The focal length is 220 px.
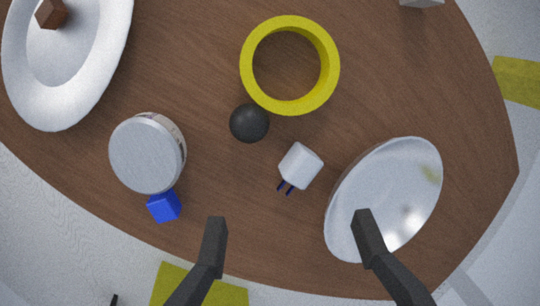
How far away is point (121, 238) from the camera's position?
1.120 m

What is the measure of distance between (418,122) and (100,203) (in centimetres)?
46.3

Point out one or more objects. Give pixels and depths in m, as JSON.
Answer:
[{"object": "plug", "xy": [298, 167], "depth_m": 0.219}, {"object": "plate", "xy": [62, 59], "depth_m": 0.164}, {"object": "block", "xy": [164, 206], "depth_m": 0.223}, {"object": "can", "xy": [148, 153], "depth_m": 0.194}, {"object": "bowl", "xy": [388, 193], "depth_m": 0.296}, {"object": "ball", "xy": [249, 123], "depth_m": 0.194}]

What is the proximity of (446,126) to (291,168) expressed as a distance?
275 millimetres

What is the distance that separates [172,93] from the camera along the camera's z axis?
0.210 m

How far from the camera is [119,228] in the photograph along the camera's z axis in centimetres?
25.8

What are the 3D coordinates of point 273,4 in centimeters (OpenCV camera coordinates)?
(0.4, -15.2, 19.2)

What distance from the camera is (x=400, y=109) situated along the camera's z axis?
0.254m

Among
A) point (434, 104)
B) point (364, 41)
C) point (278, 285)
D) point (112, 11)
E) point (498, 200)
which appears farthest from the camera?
point (498, 200)

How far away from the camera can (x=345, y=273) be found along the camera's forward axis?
357mm

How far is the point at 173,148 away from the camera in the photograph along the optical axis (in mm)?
196

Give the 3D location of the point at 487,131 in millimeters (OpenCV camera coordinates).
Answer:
(455, -46, 302)

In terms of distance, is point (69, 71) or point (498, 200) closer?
point (69, 71)

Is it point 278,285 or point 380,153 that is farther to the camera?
point 278,285

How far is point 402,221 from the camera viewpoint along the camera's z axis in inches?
11.30

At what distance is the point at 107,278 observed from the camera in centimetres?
124.2

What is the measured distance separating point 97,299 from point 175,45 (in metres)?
2.482

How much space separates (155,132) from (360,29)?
24.5 cm
